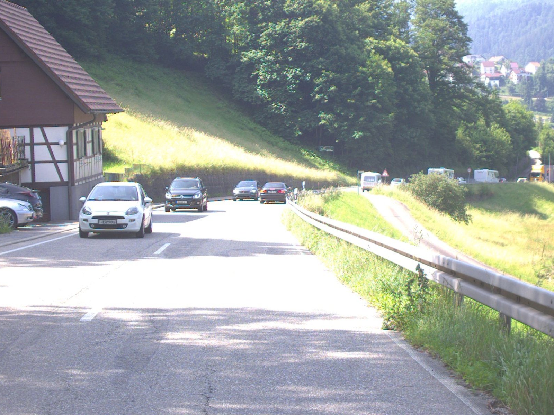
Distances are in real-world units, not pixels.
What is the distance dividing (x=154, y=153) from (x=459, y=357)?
6653 centimetres

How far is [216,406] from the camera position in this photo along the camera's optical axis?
8290 mm

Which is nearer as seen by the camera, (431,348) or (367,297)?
(431,348)

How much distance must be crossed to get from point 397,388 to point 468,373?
0.71 meters

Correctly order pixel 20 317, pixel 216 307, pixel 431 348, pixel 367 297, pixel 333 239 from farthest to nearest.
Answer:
pixel 333 239 → pixel 367 297 → pixel 216 307 → pixel 20 317 → pixel 431 348

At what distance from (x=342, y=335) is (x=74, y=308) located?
150 inches

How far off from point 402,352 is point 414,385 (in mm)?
1717

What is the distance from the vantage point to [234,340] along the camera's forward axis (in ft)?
38.1

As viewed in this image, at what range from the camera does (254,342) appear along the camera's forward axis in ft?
37.7

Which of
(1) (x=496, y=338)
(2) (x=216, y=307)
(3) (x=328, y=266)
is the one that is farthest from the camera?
(3) (x=328, y=266)

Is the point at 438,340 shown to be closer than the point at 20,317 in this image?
Yes

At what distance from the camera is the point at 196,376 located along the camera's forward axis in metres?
9.46

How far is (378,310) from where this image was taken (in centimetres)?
1440

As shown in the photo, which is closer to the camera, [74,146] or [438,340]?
[438,340]

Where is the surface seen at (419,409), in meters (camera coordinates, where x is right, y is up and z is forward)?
(0.97, -1.38, 8.14)

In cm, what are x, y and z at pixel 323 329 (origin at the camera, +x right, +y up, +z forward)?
(49, -128, 1254)

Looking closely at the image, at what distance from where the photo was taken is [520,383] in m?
7.93

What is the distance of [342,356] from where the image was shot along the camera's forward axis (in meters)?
10.6

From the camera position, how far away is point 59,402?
842 centimetres

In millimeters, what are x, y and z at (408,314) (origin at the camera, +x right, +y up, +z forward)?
(1362, -1102, 12300)

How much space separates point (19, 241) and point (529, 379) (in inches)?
837

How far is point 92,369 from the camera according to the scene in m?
9.69

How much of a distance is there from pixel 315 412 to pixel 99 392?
1.74 meters
